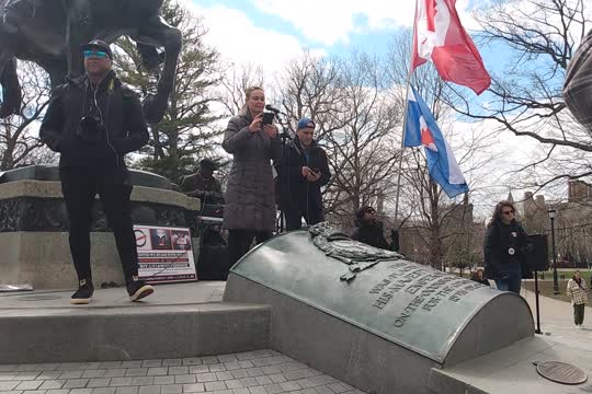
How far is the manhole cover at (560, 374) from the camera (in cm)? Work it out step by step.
Edges: (535, 368), (587, 377)
Real size ≈ 29.5 cm
Size in the image = √((587 − 535)² + (377 − 368)²) = 53 px
Focal length ≈ 490 px
Distance from the camera = focal length × real size ÷ size in the image = 490 × 29.5 ÷ 53 = 272.7 cm
